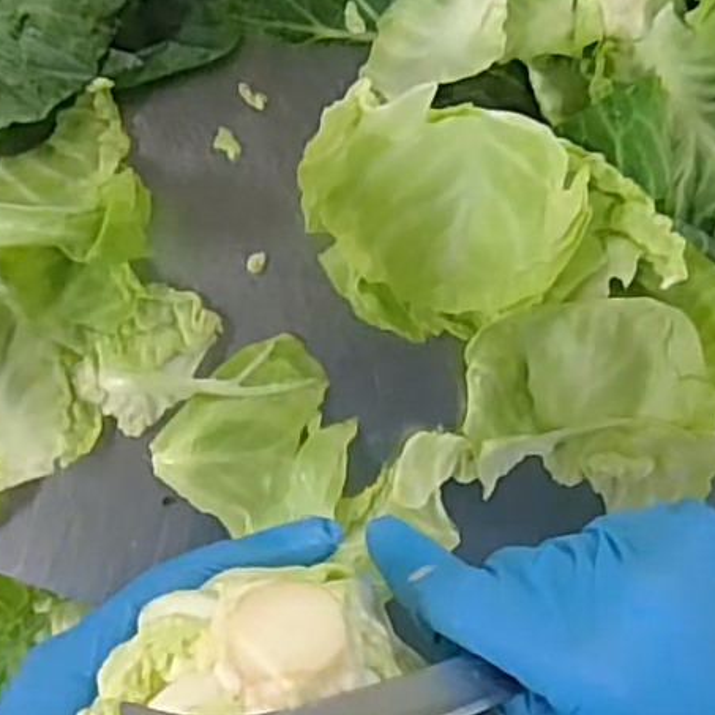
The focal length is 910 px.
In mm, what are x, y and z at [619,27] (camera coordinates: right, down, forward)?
(126, -158, 434)

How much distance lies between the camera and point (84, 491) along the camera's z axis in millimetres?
456

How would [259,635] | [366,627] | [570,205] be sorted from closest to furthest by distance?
1. [259,635]
2. [366,627]
3. [570,205]

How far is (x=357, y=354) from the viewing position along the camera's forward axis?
1.508 ft

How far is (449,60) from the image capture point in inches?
17.45

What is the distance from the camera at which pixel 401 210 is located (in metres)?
0.44

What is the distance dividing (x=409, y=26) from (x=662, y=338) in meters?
0.20

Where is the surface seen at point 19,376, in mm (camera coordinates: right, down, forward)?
(-167, 9, 454)

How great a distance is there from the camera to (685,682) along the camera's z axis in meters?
0.22

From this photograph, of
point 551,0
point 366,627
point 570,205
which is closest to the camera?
point 366,627

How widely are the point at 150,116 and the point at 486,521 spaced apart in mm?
265

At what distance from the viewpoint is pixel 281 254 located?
458 mm

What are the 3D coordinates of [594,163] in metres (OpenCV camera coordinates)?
(0.104, -0.085, 0.397)

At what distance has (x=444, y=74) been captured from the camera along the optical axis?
17.43 inches

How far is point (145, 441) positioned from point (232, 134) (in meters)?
0.16

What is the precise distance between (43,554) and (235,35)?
27.7cm

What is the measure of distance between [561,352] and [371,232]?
0.11 meters

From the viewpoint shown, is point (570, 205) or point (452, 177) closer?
point (570, 205)

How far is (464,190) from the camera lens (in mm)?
431

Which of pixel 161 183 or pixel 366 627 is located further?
pixel 161 183

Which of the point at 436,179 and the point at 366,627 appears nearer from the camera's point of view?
the point at 366,627

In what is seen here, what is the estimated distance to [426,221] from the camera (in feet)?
1.45

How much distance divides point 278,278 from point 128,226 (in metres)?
0.09
